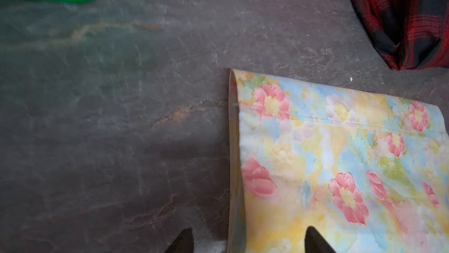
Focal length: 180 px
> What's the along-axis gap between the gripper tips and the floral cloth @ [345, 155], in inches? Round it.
Roughly 4in
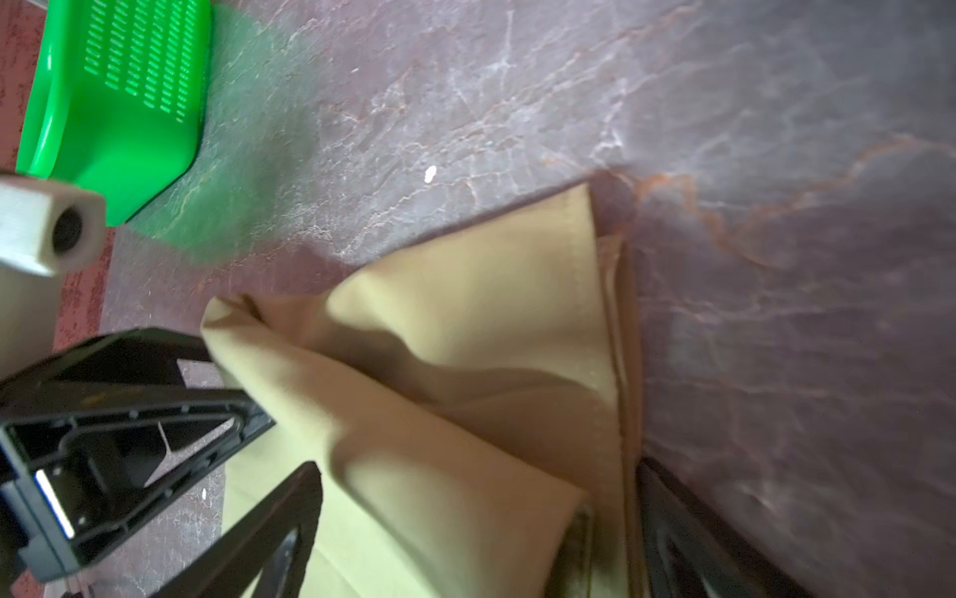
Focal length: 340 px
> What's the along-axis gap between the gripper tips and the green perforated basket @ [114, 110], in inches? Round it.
Roughly 10in
